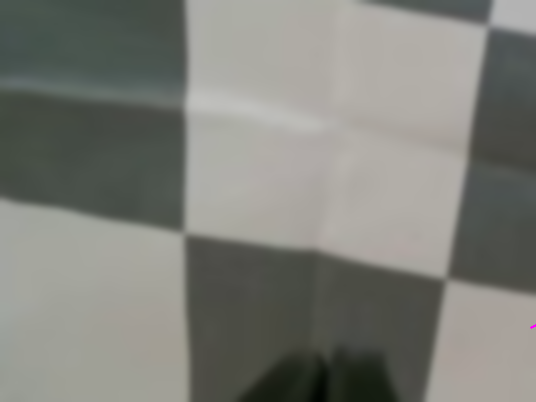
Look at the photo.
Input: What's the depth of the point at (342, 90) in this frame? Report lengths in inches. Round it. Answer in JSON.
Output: {"result_in": 17}
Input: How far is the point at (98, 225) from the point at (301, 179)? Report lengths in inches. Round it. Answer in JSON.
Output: {"result_in": 5}
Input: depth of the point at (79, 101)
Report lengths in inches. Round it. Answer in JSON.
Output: {"result_in": 18}
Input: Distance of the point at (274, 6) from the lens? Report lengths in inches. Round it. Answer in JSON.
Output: {"result_in": 16}
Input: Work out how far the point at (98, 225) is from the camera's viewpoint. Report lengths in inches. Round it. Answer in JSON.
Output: {"result_in": 20}
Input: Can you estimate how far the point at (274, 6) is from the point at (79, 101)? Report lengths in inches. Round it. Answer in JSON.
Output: {"result_in": 5}
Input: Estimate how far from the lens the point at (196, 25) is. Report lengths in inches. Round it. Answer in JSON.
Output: {"result_in": 17}
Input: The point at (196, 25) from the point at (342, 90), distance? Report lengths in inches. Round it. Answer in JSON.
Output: {"result_in": 3}
